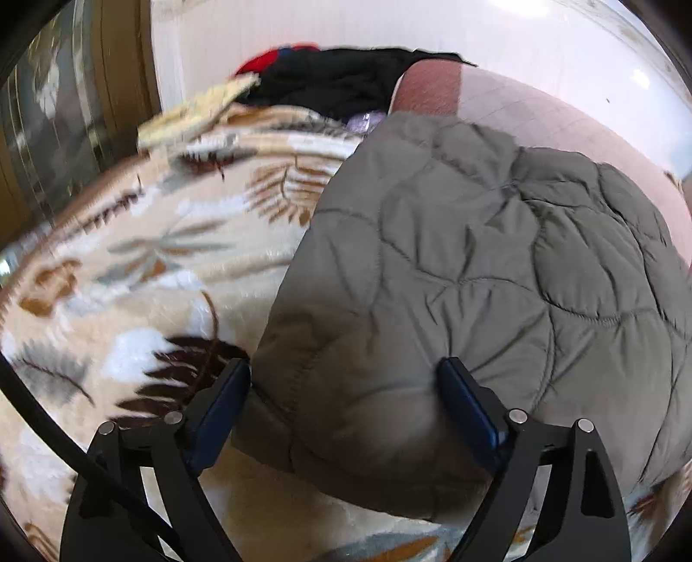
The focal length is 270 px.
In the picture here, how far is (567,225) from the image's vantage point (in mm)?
120

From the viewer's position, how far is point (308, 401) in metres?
0.090

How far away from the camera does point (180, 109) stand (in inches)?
16.77

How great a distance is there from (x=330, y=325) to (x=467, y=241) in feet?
0.271

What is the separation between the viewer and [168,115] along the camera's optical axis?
16.98 inches

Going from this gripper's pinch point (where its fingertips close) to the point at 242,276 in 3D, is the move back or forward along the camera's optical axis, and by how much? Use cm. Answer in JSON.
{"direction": "forward", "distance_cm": 6.5}

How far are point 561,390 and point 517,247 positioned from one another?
0.080m

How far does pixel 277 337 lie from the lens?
106mm

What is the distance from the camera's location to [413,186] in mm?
145

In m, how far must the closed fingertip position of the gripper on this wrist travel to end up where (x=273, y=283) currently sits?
0.093

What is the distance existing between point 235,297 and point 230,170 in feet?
0.758

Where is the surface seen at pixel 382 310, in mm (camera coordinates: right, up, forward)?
(15, -8, 106)

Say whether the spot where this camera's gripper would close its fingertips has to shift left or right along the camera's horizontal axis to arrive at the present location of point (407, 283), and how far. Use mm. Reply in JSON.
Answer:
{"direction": "right", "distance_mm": 28}

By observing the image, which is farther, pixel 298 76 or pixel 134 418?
pixel 298 76

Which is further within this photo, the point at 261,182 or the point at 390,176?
the point at 261,182

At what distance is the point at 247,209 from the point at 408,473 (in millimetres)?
277

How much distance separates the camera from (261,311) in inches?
7.13

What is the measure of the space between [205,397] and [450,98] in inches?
16.93

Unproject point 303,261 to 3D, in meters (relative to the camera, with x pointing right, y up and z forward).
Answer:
(-0.019, 0.013, 0.122)

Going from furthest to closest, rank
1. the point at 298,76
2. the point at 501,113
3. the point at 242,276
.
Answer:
the point at 298,76 → the point at 501,113 → the point at 242,276

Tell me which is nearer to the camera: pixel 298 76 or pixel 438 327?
pixel 438 327

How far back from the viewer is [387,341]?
97mm

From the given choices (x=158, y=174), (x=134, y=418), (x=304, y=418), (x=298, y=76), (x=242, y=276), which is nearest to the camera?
(x=304, y=418)

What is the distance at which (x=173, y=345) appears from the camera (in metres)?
0.146

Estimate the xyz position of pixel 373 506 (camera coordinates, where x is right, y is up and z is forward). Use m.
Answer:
(0.012, -0.087, 0.080)

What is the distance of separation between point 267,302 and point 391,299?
0.107 metres

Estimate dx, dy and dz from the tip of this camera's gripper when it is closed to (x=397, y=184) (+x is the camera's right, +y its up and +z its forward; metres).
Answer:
(0.032, 0.096, 0.016)
